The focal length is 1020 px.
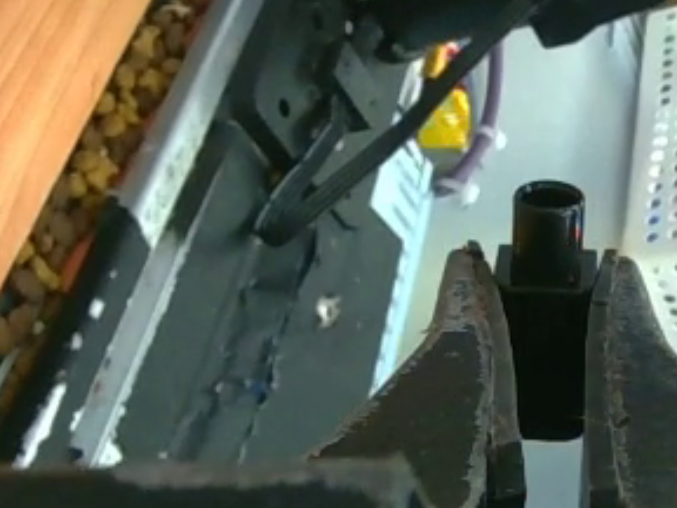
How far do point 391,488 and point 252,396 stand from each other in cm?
26.9

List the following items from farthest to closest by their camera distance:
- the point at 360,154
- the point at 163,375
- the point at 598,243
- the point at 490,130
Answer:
the point at 598,243, the point at 490,130, the point at 360,154, the point at 163,375

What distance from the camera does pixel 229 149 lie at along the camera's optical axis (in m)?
0.309

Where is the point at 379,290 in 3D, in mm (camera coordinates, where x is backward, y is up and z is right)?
(-368, -13, 16)

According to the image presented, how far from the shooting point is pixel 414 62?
401 mm

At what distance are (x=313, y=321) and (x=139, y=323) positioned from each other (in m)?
0.069

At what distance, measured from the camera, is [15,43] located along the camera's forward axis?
24.7 centimetres

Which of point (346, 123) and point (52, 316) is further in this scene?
point (346, 123)

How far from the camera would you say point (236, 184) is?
0.310 metres

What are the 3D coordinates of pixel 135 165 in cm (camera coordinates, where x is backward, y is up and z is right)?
(-28.6, 2.4, -5.2)

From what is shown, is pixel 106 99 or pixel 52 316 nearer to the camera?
pixel 52 316

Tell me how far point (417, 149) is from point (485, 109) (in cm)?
5.9

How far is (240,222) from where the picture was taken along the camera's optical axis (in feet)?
1.022

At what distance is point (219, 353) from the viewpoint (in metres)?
0.295

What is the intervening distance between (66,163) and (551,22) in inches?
6.15

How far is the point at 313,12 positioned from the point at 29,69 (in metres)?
0.118

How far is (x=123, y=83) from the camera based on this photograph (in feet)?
0.970

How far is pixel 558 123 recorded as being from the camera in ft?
1.878

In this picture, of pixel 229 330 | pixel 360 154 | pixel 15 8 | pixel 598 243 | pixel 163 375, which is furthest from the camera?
pixel 598 243

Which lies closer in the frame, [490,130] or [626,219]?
[490,130]

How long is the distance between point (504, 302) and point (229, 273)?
0.188m

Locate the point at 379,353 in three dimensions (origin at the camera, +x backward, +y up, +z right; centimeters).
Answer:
(-35.9, -3.4, 1.5)

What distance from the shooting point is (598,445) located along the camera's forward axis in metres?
0.082
